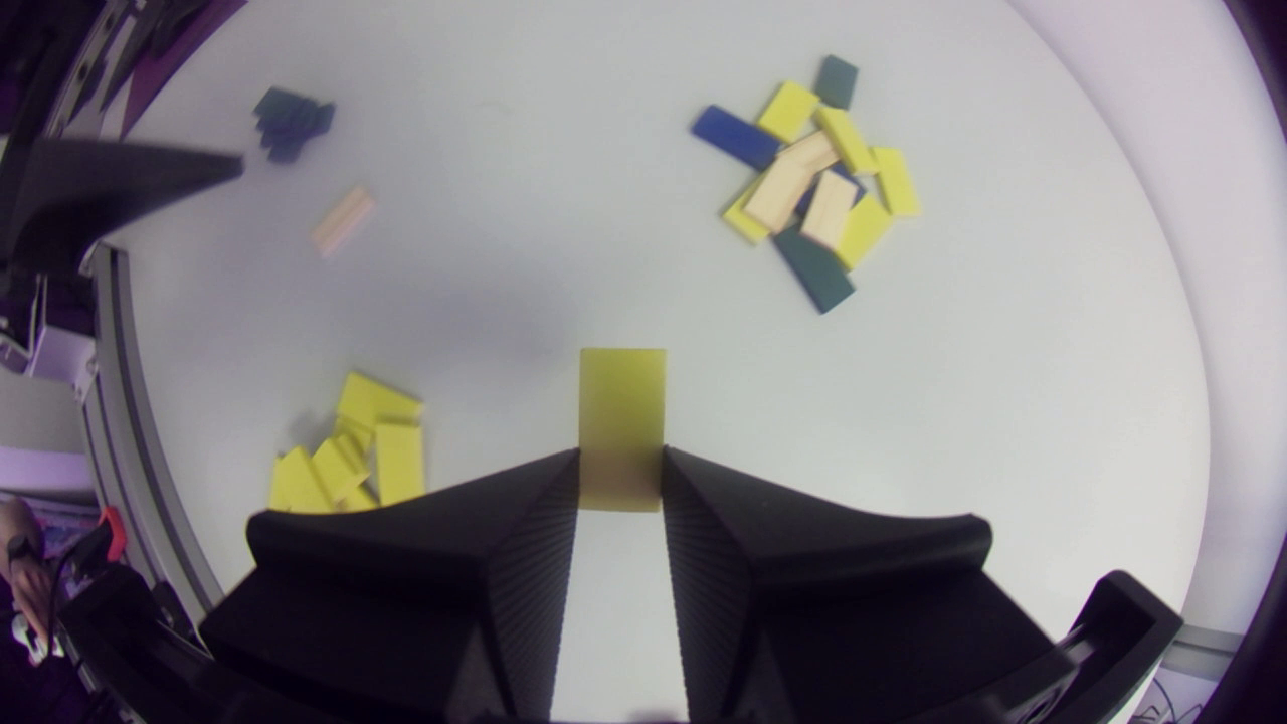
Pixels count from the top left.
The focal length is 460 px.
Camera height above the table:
19 cm
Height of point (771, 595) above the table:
14 cm
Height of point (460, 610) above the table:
14 cm
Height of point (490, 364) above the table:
0 cm
